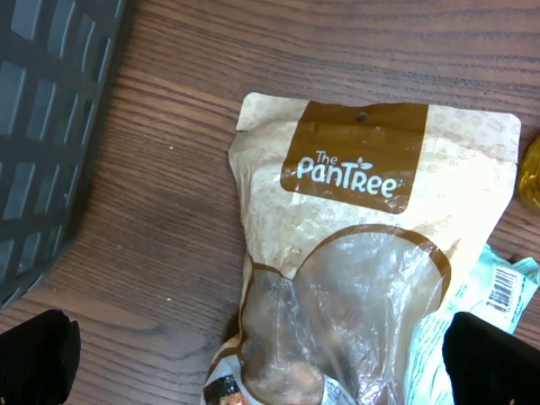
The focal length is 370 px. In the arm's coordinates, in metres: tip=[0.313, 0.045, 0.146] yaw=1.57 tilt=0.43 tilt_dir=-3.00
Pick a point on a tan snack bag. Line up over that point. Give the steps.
Tan snack bag: pixel (376, 183)
Where the gripper would land: (260, 257)
Gap right in the picture ≈ 0.062 m
Gap up in the picture ≈ 0.041 m
Picture right, in the arm's axes = (cos(yaw), sin(yaw)) = (cos(1.57), sin(1.57)) = (0.001, 1.000)
Picture up, in the arm's axes = (-sin(yaw), cos(yaw)) = (-1.000, 0.001)
Move = gap right · picture right + gap up · picture up = 0.062 · (0.001, 1.000) + 0.041 · (-1.000, 0.001) = (-0.041, 0.062) m
Goal = tip + move = (0.313, 0.045) + (-0.041, 0.062) = (0.272, 0.107) m
Distance to move = √((-0.041)² + 0.062²) = 0.074 m
Lined up before moving (within 0.02 m)? 0.074 ≥ 0.02, so no
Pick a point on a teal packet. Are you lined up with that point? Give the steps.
Teal packet: pixel (496, 291)
Where the gripper would land: (260, 257)
Gap right in the picture ≈ 0.141 m
Gap up in the picture ≈ -0.022 m
Picture right, in the arm's axes = (cos(yaw), sin(yaw)) = (cos(1.57), sin(1.57)) = (0.001, 1.000)
Picture up, in the arm's axes = (-sin(yaw), cos(yaw)) = (-1.000, 0.001)
Move = gap right · picture right + gap up · picture up = 0.141 · (0.001, 1.000) + (-0.022) · (-1.000, 0.001) = (0.022, 0.141) m
Goal = tip + move = (0.313, 0.045) + (0.022, 0.141) = (0.335, 0.186) m
Distance to move = √(0.022² + 0.141²) = 0.143 m
Lined up (within 0.02 m)? 0.143 ≥ 0.02, so no
